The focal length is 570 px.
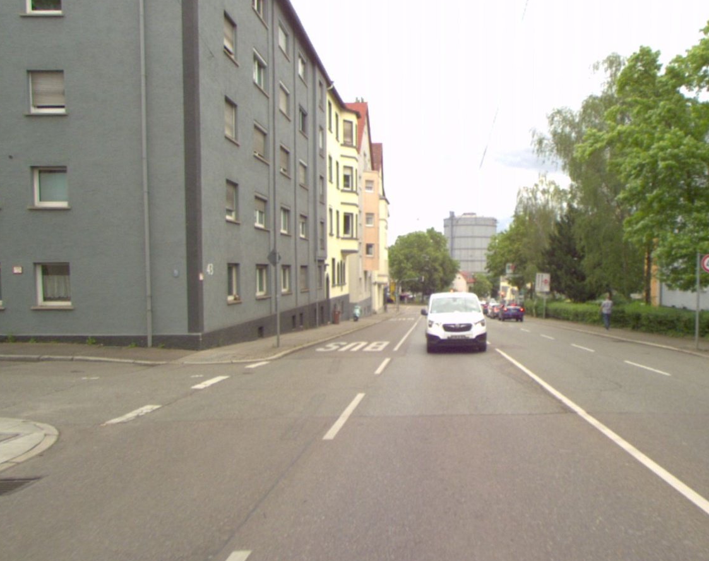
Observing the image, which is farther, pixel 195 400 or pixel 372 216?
pixel 372 216

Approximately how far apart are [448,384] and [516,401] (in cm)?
220

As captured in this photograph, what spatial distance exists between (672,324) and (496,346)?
9.80m

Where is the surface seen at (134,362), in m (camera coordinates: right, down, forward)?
(-5.37, 2.08, 15.28)

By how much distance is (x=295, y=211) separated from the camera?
27755 mm

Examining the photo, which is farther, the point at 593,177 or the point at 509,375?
the point at 593,177

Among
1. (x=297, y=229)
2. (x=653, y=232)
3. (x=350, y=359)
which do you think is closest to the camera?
(x=350, y=359)

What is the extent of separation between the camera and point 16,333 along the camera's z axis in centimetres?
1748

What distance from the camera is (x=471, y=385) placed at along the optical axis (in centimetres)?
1107

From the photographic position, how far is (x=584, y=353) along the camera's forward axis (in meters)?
17.3

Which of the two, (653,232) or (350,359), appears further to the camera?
(653,232)

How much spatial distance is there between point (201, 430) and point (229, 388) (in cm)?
348

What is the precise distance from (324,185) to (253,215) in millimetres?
13396

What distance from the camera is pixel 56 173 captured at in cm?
1736

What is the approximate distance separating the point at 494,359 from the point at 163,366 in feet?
27.6

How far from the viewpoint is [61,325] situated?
1728 centimetres

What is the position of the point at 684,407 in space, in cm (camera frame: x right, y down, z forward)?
(529, 202, 846)

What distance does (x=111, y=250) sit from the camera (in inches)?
670

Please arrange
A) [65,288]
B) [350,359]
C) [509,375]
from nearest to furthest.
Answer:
[509,375] → [350,359] → [65,288]

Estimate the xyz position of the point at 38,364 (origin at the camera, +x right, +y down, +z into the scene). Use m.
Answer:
(-7.56, 2.09, 15.14)

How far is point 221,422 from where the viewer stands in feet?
27.7

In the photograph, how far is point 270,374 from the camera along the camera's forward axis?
44.1ft

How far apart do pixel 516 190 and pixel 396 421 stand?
60256mm
